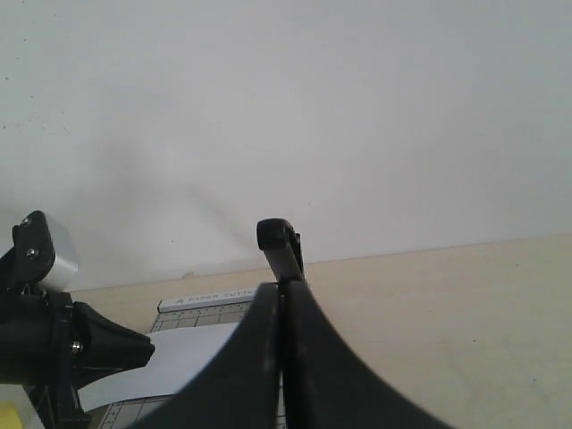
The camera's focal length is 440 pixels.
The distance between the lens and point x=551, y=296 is 51.5 cm.
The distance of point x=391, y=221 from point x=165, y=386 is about 39.1 cm.
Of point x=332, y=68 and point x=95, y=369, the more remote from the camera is point x=332, y=68.
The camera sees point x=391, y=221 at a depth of 65.9 cm.
